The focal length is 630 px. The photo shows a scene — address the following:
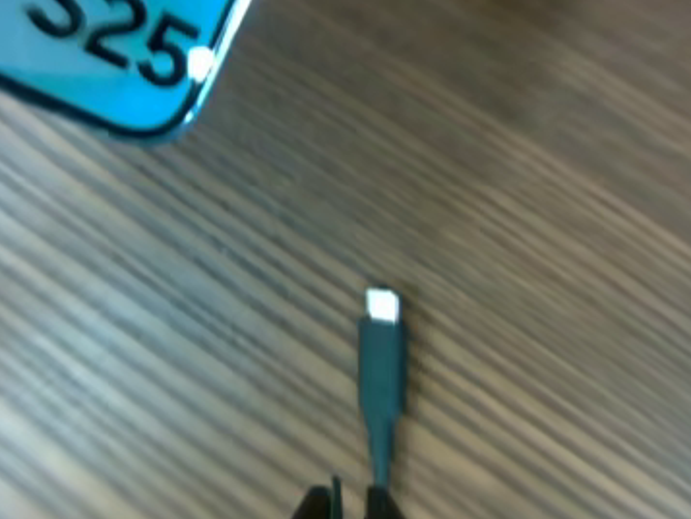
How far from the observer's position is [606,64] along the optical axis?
13.4cm

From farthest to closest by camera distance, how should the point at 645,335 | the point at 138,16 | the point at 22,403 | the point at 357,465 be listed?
the point at 22,403, the point at 357,465, the point at 645,335, the point at 138,16

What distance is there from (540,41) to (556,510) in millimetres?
108

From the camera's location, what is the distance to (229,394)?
16.5cm

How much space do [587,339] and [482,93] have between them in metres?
0.06

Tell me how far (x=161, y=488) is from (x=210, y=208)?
0.08 metres

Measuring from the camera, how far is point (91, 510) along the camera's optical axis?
182 mm

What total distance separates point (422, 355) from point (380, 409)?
17mm

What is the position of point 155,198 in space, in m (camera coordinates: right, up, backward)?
(-0.049, 0.016, -0.163)

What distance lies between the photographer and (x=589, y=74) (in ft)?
0.44

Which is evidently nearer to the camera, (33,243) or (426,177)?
(426,177)

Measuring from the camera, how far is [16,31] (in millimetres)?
74

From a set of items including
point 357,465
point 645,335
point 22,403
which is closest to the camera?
point 645,335

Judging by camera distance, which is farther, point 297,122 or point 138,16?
point 297,122

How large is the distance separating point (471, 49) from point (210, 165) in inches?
2.68

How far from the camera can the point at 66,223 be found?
6.72 inches

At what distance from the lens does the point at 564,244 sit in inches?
5.52

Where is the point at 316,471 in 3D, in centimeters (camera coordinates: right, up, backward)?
(-0.8, -5.6, -16.2)

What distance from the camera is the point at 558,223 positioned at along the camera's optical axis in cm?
14.0

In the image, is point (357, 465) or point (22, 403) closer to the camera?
point (357, 465)

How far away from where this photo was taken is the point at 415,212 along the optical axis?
5.80 inches

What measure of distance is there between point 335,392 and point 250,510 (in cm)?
4.3

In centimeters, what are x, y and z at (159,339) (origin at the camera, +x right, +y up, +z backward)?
(-5.0, -2.2, -16.8)
